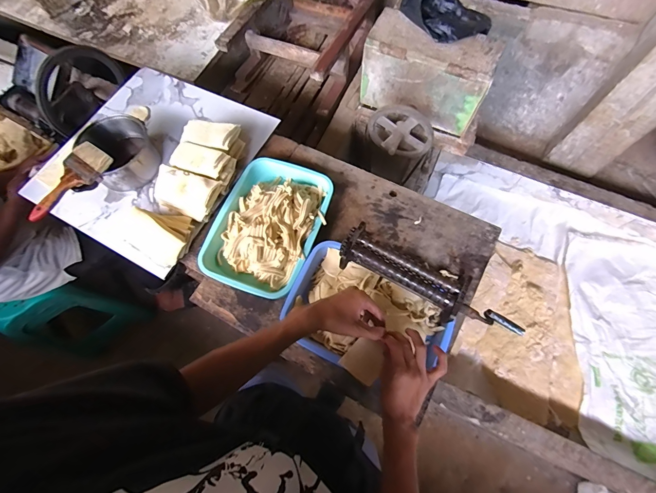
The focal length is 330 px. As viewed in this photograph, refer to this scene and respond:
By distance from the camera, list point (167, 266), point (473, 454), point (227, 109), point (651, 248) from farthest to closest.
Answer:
point (651, 248)
point (473, 454)
point (227, 109)
point (167, 266)

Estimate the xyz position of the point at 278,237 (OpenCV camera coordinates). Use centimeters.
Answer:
(-10.3, -1.9, 69.1)

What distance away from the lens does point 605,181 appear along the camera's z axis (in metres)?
1.755

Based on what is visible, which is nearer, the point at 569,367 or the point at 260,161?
the point at 260,161

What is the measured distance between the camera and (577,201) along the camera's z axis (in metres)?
1.519

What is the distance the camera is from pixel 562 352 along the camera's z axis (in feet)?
4.616

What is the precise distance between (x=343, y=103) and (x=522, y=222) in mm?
1097

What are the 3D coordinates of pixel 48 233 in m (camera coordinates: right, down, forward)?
(-0.887, -0.042, 1.054)

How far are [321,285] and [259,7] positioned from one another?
1.238 m

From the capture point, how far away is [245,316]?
0.694 meters

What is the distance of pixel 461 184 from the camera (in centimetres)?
170.3

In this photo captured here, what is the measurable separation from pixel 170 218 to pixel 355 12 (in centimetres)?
105.7

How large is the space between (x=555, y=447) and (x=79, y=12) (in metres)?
2.598

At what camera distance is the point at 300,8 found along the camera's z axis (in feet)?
4.888

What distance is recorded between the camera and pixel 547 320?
57.00 inches

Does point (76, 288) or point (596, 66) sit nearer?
point (76, 288)

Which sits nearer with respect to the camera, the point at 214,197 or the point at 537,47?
the point at 214,197

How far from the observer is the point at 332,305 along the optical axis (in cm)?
51.7

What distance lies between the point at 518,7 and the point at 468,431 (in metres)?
1.748

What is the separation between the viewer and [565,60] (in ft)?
4.723

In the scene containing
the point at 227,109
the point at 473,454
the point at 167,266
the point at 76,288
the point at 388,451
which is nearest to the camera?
the point at 388,451

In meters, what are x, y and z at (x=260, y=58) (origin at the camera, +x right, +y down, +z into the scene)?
(-0.297, -0.822, 1.452)

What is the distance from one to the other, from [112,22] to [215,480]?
1.806m
